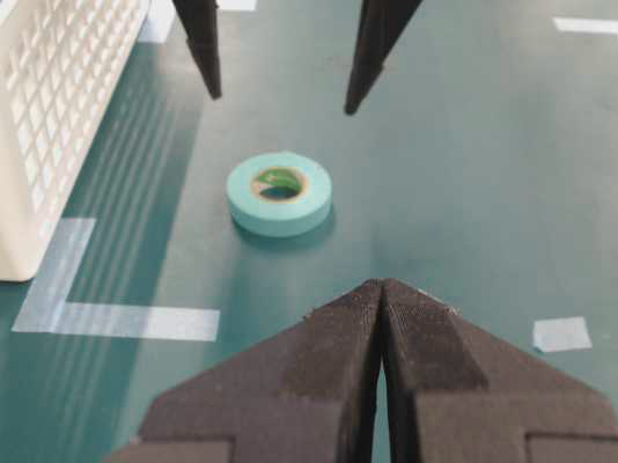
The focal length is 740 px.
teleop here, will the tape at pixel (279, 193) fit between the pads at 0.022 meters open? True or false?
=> False
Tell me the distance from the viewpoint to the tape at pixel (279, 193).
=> Roughly 38.9 centimeters
